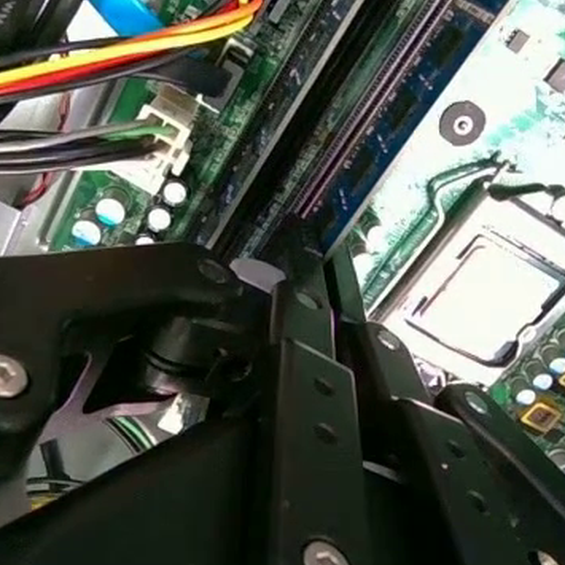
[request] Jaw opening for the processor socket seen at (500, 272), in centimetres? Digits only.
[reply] 5.4
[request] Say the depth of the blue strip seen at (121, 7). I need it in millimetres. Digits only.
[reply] 115
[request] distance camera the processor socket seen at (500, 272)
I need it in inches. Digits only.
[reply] 7.1
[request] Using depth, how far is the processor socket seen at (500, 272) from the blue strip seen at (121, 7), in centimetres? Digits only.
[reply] 12.3
